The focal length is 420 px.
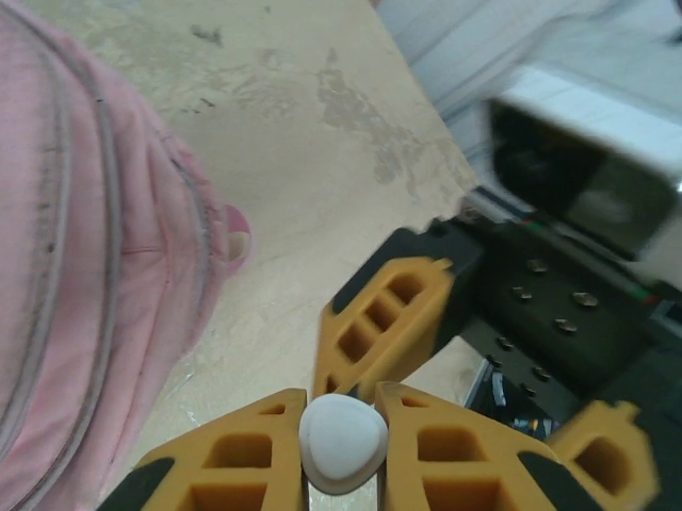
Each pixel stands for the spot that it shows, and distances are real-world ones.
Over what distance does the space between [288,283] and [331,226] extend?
8.2 centimetres

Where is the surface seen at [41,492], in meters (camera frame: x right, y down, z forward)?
(-0.117, 0.095, 0.163)

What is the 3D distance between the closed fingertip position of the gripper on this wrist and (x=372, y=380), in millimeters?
29

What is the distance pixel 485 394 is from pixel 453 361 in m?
0.053

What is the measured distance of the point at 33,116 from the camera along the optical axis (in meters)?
0.178

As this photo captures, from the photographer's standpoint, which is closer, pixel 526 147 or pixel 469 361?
pixel 526 147

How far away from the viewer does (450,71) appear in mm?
639

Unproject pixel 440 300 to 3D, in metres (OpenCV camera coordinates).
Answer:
(0.032, 0.015, 0.127)

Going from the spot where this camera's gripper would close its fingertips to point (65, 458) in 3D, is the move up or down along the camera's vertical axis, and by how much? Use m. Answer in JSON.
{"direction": "down", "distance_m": 0.051}

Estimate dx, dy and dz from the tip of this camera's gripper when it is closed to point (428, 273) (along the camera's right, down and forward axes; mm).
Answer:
(28, -28, 35)

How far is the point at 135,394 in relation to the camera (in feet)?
0.614

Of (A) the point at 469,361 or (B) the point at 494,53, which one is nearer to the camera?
(A) the point at 469,361

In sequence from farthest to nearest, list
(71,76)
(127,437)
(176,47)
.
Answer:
(176,47), (71,76), (127,437)

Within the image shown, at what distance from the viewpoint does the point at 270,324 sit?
1.030 ft

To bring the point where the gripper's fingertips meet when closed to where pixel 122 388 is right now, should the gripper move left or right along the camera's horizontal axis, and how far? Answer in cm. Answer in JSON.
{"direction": "left", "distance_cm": 9.8}

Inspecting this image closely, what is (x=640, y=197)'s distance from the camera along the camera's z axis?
2.99 inches

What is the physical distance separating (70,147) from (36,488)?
0.468 ft

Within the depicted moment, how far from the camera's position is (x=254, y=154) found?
0.358m

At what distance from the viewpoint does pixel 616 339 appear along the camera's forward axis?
0.114 meters

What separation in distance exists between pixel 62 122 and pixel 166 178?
0.055 m

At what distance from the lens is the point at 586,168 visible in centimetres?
7.9

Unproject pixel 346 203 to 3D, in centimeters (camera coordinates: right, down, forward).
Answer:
(1.0, -4.9, 41.6)

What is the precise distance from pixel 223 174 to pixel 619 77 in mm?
296

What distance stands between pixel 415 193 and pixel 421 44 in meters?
0.292

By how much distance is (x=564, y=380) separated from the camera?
14.0 cm

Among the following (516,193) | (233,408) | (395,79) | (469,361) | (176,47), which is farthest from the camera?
(395,79)

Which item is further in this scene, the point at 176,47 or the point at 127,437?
the point at 176,47
